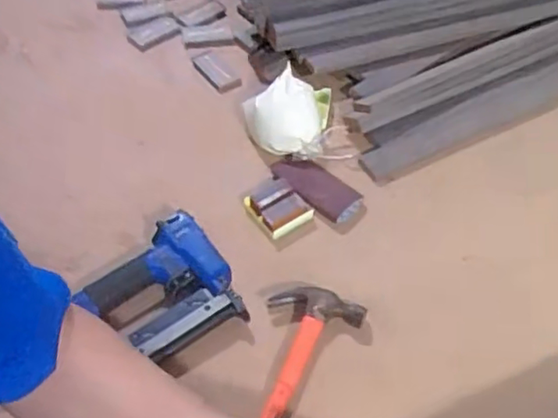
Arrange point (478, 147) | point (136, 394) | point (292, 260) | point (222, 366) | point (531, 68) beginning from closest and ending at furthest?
point (136, 394)
point (222, 366)
point (292, 260)
point (478, 147)
point (531, 68)

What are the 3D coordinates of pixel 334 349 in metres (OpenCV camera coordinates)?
(0.058, 0.148, 0.626)

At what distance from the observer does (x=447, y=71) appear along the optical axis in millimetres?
863

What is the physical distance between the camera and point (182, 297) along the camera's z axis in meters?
0.638

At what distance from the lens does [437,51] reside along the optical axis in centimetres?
88.4

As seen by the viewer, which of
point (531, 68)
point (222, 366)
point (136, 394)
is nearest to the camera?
point (136, 394)

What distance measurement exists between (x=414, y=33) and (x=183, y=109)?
36.7 cm

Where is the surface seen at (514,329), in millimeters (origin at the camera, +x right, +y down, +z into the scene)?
(257, 131, 648)

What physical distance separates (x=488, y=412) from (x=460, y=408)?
0.086ft

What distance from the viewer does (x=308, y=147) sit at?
2.530 feet

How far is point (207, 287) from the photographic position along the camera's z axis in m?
0.636

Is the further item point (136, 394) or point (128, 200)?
point (128, 200)

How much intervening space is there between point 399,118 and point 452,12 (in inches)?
9.20

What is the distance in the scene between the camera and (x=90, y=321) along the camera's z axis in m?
0.425

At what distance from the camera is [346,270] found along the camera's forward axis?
0.680m

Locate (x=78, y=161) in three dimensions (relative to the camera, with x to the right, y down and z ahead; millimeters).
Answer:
(-270, -63, 800)

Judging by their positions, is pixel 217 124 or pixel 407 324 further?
pixel 217 124

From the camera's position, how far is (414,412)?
591 mm

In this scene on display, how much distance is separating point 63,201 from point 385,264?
0.402m

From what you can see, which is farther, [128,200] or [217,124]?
[217,124]

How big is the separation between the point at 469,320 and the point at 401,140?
0.255m

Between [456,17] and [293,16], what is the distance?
258 millimetres

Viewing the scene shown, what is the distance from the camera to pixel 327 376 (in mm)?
608
